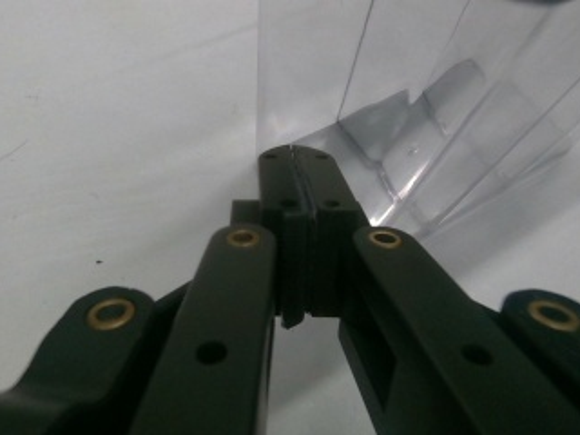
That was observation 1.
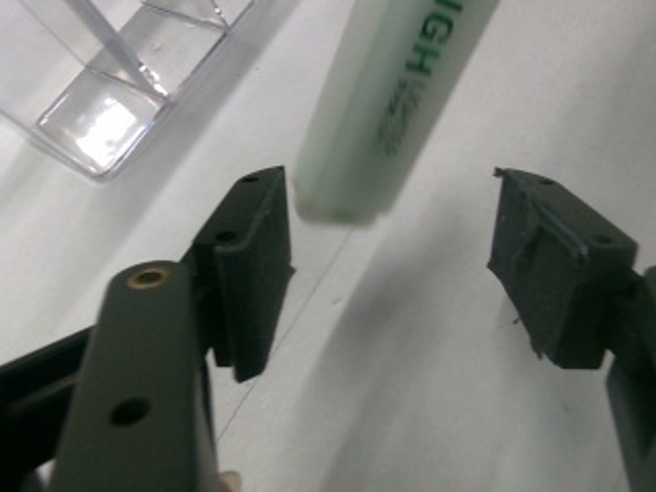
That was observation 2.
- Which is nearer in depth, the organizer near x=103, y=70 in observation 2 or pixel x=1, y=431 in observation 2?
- Pixel x=1, y=431 in observation 2 is closest.
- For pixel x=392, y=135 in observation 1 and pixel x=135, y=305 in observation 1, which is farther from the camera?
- Pixel x=392, y=135 in observation 1 is deeper.
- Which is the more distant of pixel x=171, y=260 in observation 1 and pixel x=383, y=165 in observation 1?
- I think pixel x=383, y=165 in observation 1.
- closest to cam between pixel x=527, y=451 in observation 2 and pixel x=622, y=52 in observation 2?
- Looks like pixel x=527, y=451 in observation 2.
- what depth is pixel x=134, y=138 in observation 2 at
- I'd estimate 186 mm.
